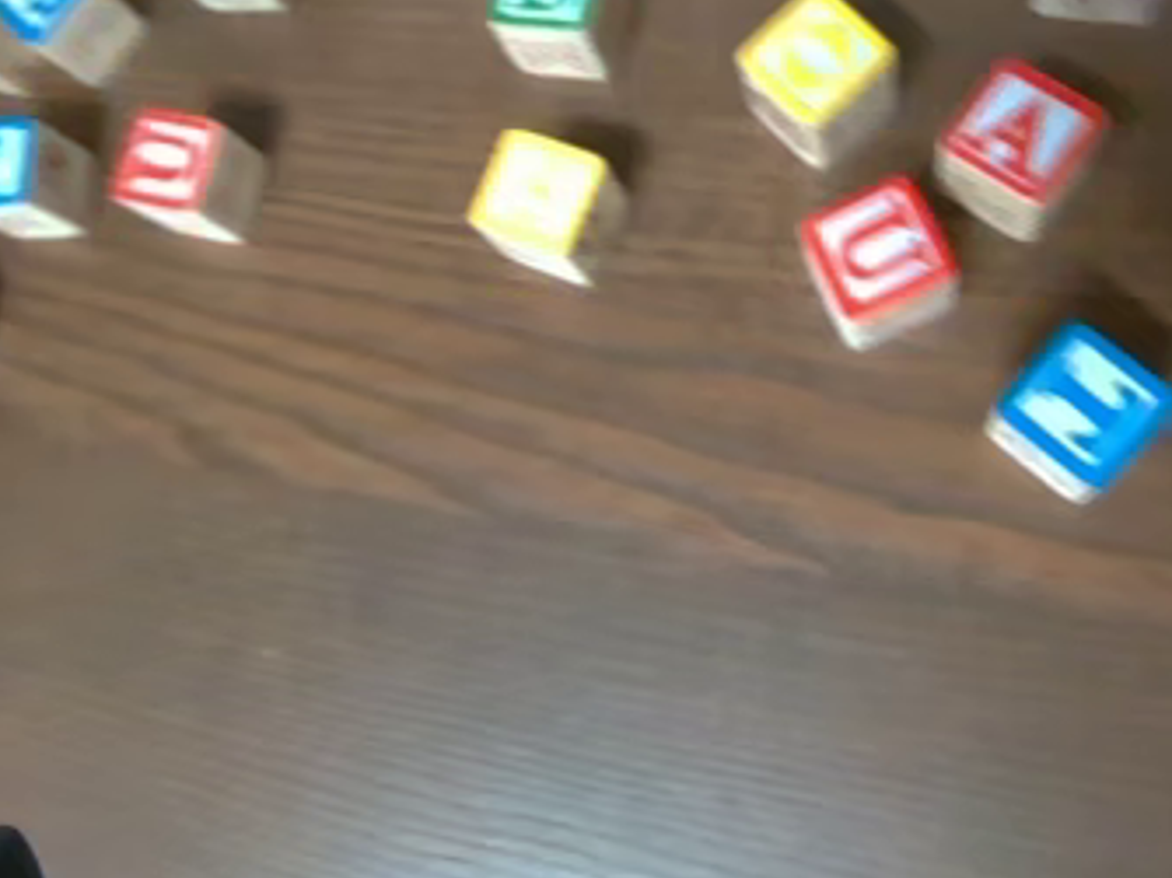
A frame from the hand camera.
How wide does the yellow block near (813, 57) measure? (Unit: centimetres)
3.1
